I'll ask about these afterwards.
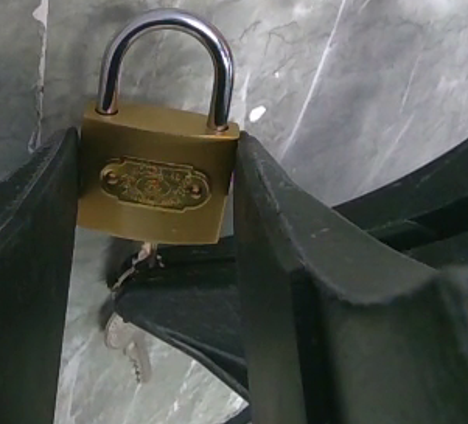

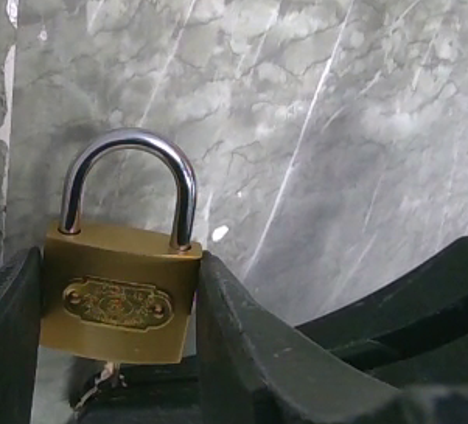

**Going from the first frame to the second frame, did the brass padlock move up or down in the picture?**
down

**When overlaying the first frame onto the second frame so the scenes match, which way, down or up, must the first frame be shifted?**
down

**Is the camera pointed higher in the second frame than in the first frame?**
yes

